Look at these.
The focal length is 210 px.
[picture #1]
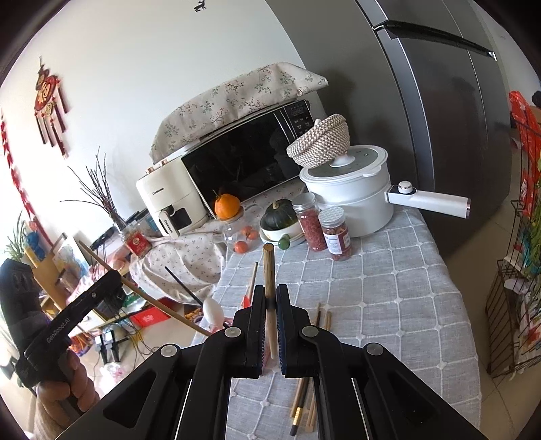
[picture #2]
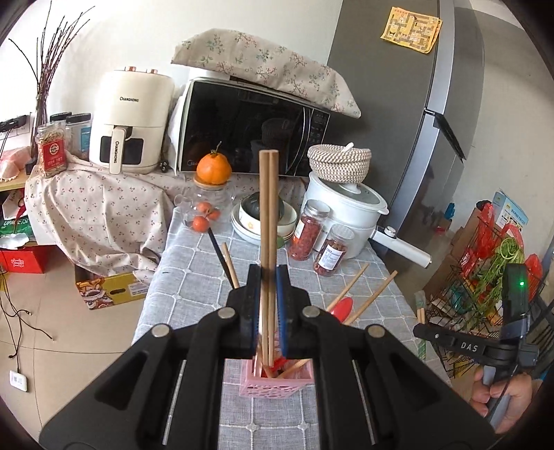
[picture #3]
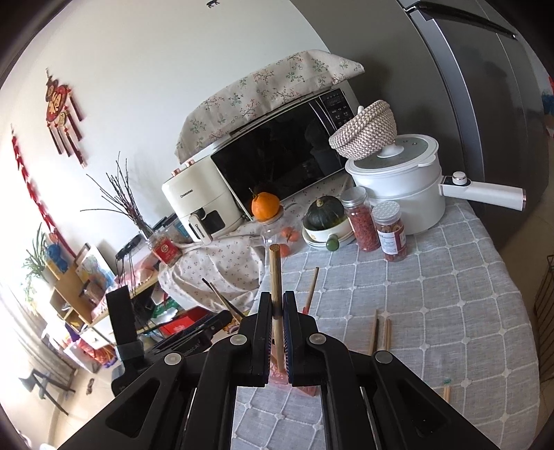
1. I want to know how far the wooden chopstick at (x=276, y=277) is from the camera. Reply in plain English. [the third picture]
I'd say 11.5cm.
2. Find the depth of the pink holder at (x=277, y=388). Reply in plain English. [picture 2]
Somewhere near 19.3cm.
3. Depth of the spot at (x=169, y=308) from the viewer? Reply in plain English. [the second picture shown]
The depth is 31.1cm.
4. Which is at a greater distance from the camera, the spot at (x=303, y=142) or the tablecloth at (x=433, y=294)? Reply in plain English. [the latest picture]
The spot at (x=303, y=142), it's more distant.
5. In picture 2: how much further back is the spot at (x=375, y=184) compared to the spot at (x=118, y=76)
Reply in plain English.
Approximately 35.1cm.
